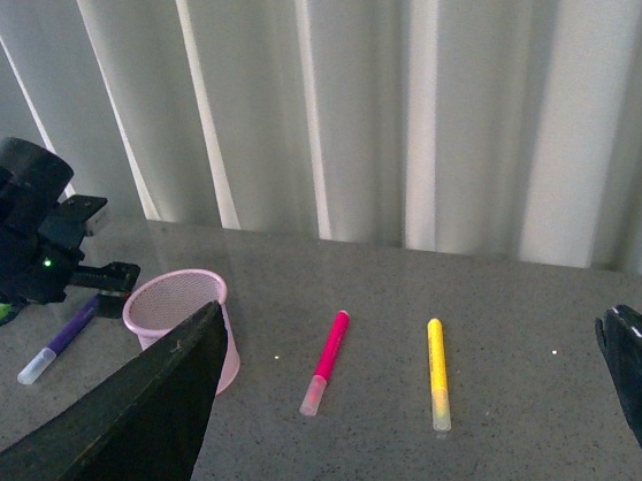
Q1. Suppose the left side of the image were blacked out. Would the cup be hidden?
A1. yes

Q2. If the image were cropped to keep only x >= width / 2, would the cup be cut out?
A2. yes

